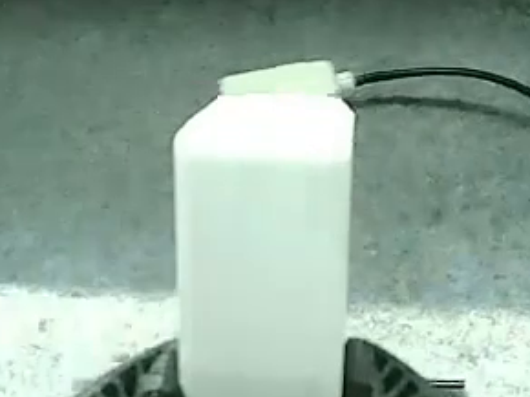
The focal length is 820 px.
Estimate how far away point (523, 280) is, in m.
0.336
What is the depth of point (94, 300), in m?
0.360
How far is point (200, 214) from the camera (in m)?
0.103
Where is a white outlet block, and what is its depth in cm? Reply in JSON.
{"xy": [264, 293], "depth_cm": 10.6}
